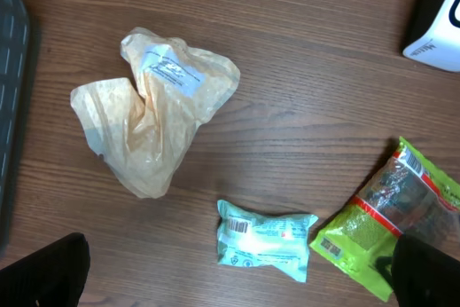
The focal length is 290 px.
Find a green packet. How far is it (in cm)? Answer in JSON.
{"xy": [409, 201], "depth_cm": 36.1}
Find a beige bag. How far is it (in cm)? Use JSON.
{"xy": [140, 132], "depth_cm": 30.9}
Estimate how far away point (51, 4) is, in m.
0.35
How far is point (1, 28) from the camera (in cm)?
28.2
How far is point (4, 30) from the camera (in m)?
0.29
